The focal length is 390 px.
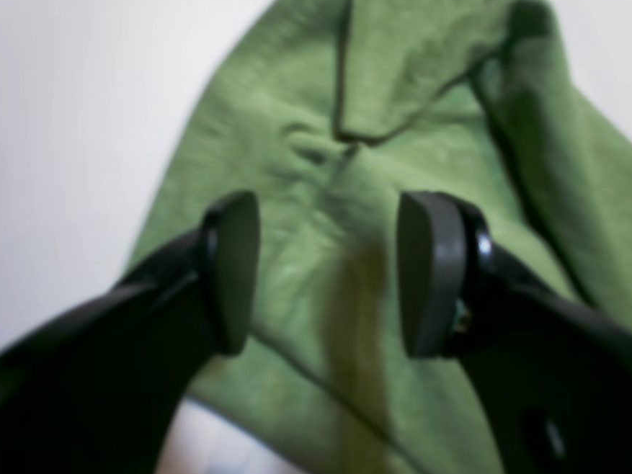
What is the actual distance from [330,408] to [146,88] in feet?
0.454

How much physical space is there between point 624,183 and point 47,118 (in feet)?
0.799

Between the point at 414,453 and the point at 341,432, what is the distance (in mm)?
29

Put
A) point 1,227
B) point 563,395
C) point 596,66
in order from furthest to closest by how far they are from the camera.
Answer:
point 596,66
point 1,227
point 563,395

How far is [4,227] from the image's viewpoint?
0.137m

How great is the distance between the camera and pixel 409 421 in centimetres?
14.4

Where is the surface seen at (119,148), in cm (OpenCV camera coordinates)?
(-7.2, -3.2, 14.7)

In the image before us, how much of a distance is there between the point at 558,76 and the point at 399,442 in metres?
0.159

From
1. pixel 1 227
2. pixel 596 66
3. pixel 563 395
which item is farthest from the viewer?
pixel 596 66

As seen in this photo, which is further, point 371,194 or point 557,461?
point 371,194

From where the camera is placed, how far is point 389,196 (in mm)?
149

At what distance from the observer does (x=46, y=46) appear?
5.82 inches

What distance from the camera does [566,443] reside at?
61 mm

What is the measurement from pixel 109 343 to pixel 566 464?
0.250ft

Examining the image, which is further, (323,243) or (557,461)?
(323,243)

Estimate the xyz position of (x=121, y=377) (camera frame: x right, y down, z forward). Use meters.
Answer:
(-0.032, 0.023, 0.066)

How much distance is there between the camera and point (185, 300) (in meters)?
0.082

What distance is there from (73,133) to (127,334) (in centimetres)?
11.1

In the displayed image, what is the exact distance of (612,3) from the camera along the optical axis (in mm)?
194

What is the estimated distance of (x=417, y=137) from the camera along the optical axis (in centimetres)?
16.5

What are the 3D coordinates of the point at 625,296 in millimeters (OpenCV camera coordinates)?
(132, 25, 159)

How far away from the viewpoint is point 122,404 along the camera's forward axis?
0.219ft

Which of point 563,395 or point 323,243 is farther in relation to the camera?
point 323,243
